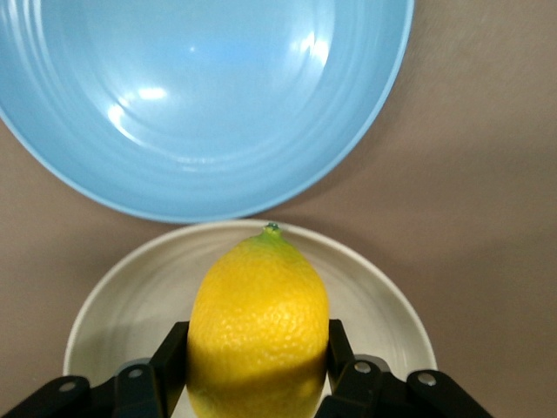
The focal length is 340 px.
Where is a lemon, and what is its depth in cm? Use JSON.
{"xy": [258, 334], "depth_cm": 12.0}
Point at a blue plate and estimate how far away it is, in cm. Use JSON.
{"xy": [183, 112], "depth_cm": 17.0}
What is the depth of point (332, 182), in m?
0.179
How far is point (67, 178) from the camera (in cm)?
15.9
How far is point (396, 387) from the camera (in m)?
0.108
